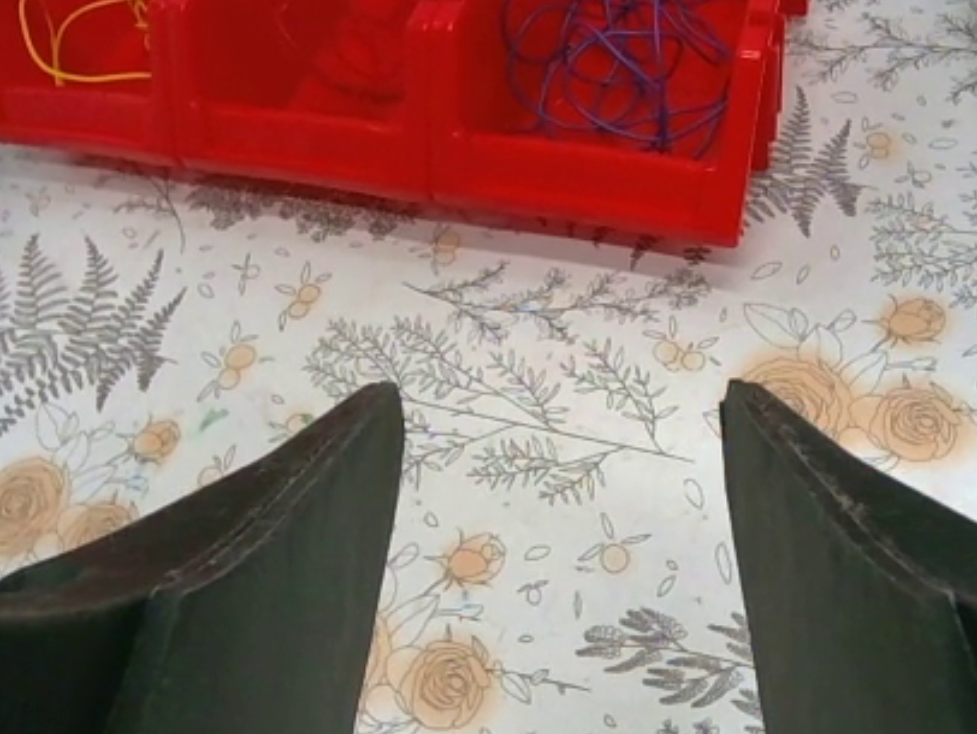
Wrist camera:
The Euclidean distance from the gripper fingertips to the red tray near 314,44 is 353 mm.
